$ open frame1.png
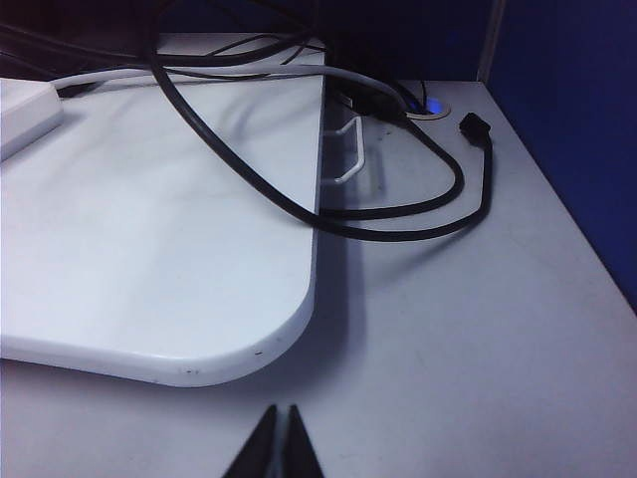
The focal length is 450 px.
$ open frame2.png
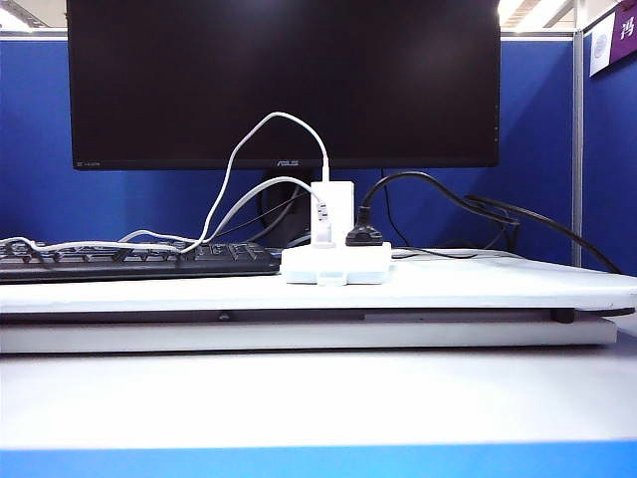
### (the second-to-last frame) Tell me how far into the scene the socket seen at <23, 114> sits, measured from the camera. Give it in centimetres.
29.4

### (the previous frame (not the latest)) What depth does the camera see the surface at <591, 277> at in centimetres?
30.1

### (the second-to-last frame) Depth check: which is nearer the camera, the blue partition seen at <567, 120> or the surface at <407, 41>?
blue partition seen at <567, 120>

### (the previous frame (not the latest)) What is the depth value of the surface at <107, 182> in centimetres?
27.3

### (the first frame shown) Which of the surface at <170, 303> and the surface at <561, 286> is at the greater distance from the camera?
surface at <561, 286>

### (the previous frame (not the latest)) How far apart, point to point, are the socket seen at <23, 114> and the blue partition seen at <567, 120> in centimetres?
39.9

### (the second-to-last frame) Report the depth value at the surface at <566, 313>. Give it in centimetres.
27.5

